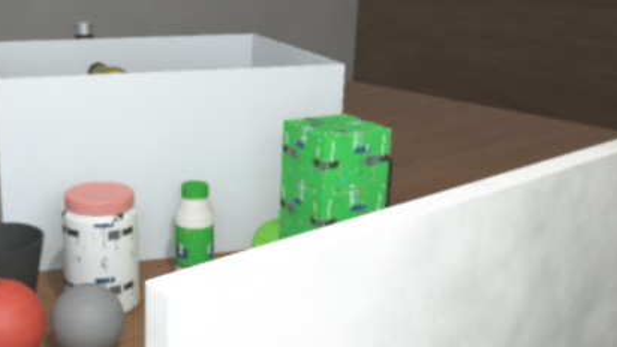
Q1. What depth would a depth sensor at the camera report for the jar @ (102, 238)?
A1. Its depth is about 30.1 inches.

Q2. Can you tell me which is farther away, the ball @ (87, 320) or the spot at (75, 123)?
A2. I think the spot at (75, 123).

Q3. How far is the ball @ (87, 320) located from the jar @ (102, 238)?
A3. About 4.0 inches.

Q4. need distance the spot at (114, 207) to the spot at (508, 244)
A4. I'd say 13.9 inches.

Q5. What's the range from the camera to the spot at (508, 244)?
A5. 24.7 inches, roughly.

Q6. In this picture, how far from the camera is the spot at (316, 226)?
A6. The camera is 29.5 inches from the spot at (316, 226).

